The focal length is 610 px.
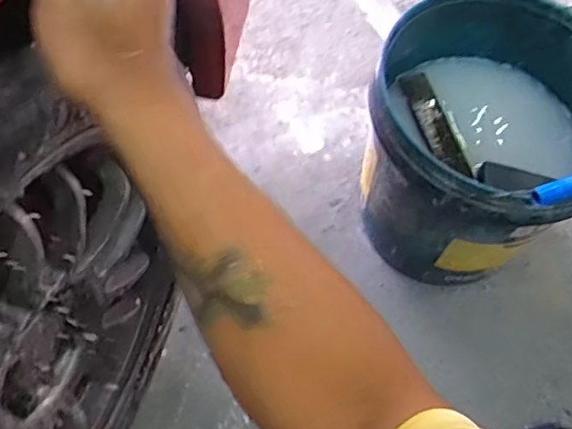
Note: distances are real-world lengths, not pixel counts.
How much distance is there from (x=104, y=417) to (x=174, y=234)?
0.462 meters

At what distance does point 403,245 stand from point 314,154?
9.82 inches

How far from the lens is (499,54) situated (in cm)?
93.5

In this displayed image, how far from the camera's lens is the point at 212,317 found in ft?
1.178

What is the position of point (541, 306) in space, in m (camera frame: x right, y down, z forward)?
(0.394, 0.141, 0.931)

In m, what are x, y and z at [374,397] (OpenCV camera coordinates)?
(0.051, 0.105, 0.352)

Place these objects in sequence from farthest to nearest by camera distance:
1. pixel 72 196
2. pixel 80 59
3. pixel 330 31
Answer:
pixel 330 31 → pixel 72 196 → pixel 80 59

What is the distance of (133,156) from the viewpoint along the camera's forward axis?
1.107 ft

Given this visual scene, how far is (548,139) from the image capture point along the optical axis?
835mm

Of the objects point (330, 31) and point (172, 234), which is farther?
point (330, 31)

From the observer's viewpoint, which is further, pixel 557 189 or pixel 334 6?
pixel 334 6

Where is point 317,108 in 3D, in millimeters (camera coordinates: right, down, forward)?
(56, -189, 1079)

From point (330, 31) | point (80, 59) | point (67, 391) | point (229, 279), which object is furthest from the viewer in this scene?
point (330, 31)

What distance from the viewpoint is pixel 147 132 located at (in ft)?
1.091

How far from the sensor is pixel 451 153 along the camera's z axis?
81.2 cm

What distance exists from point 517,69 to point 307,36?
0.445 m

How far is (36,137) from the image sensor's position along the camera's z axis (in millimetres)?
384

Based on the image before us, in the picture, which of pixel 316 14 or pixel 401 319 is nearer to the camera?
pixel 401 319

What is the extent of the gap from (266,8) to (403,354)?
2.956 ft

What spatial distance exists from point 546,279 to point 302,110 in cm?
49.4

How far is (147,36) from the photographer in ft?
1.063

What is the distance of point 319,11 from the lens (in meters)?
1.181

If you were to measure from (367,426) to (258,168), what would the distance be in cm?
67.9
